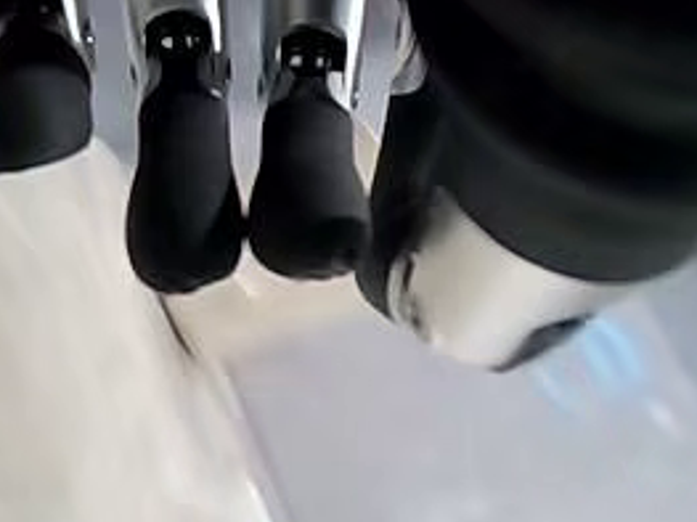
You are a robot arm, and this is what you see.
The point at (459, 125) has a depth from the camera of 8 cm.
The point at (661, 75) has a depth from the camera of 6 cm.
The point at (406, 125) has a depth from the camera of 9 cm.
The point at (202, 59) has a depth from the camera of 14 cm.
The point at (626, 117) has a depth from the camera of 7 cm.
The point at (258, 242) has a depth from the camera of 12 cm.
